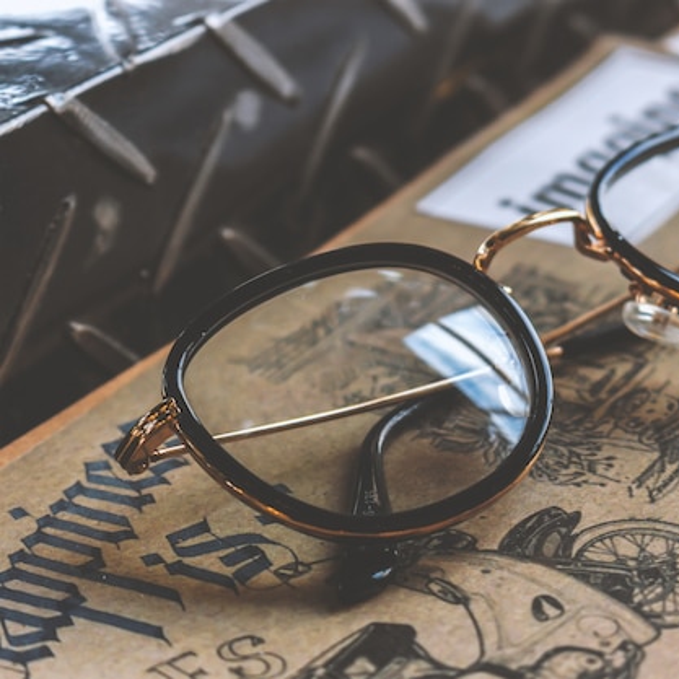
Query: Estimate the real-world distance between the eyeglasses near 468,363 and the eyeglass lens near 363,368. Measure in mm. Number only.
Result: 19
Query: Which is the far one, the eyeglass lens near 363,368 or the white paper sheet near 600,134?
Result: white paper sheet
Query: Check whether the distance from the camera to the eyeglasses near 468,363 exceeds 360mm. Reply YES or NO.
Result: NO
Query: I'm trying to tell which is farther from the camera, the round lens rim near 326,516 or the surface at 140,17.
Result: surface at 140,17
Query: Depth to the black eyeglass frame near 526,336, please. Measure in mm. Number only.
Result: 280
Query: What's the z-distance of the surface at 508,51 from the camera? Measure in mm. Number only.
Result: 398
